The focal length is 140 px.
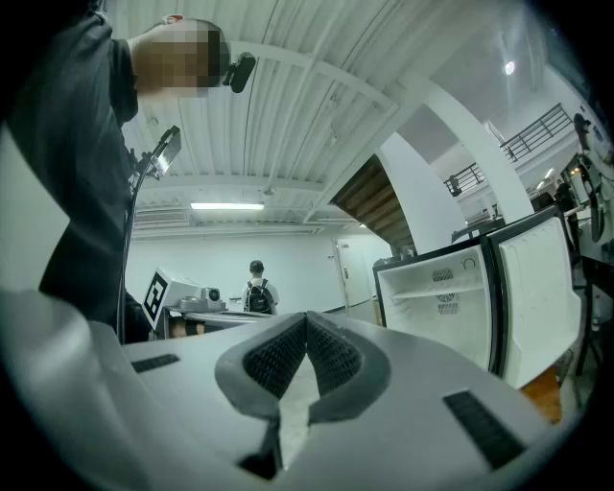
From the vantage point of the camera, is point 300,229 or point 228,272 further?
point 300,229

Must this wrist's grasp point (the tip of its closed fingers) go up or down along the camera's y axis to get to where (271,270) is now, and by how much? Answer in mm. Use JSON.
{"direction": "down", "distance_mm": 613}

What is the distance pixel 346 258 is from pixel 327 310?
5.532 feet

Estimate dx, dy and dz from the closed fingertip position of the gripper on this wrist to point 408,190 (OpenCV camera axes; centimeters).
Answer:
(122.2, -69.3, 135.5)

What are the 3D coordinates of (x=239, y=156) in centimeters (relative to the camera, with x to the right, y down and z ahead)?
(-92.2, -120.7, 172.4)

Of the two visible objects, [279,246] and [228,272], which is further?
[279,246]

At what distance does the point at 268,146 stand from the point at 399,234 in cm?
307.3

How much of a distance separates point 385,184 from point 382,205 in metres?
0.509

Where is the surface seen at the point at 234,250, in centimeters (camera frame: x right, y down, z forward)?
(-173.5, 16.5, 330.5)

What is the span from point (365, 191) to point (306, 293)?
2770 millimetres

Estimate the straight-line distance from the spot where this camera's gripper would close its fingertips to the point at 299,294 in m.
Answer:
3.678

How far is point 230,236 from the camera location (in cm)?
336.7

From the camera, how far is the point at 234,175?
2.026m

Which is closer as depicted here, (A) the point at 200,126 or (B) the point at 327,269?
(A) the point at 200,126

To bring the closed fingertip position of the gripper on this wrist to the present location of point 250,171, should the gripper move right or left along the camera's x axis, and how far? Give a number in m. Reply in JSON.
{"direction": "left", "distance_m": 0.849}

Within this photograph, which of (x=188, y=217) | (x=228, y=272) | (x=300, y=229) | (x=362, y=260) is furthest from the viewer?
(x=362, y=260)

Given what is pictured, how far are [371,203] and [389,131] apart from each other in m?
1.448

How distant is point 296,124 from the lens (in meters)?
1.427

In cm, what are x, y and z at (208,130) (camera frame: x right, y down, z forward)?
(-111.7, -129.9, 122.0)

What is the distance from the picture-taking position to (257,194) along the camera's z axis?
258.6 centimetres

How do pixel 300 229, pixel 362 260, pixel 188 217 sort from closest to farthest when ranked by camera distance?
1. pixel 188 217
2. pixel 300 229
3. pixel 362 260

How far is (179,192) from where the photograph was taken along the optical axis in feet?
6.506

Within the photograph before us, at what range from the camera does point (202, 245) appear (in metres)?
3.052

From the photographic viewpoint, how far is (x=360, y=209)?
9.668 ft

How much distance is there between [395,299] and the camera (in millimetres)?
563

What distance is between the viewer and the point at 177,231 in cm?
258.5

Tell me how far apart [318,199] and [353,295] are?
3.059 m
